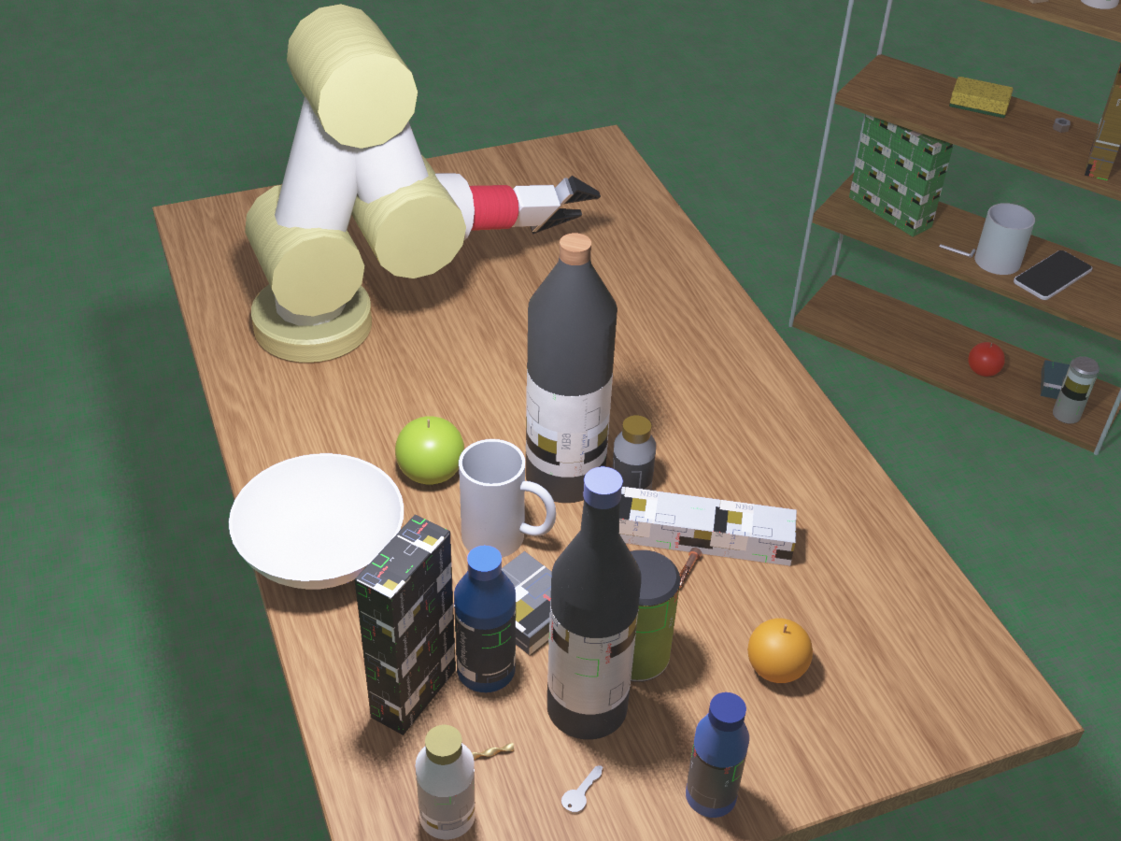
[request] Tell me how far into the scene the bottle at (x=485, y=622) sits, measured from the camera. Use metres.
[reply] 1.2 metres
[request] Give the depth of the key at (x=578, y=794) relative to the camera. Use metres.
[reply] 1.2 metres
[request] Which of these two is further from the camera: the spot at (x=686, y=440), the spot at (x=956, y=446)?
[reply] the spot at (x=956, y=446)
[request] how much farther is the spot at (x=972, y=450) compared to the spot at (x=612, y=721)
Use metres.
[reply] 1.4 metres
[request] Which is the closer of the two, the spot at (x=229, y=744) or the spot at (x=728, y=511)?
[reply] the spot at (x=728, y=511)
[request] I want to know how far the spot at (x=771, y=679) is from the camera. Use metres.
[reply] 1.3 metres
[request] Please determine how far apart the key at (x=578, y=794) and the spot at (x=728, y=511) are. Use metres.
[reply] 0.4 metres
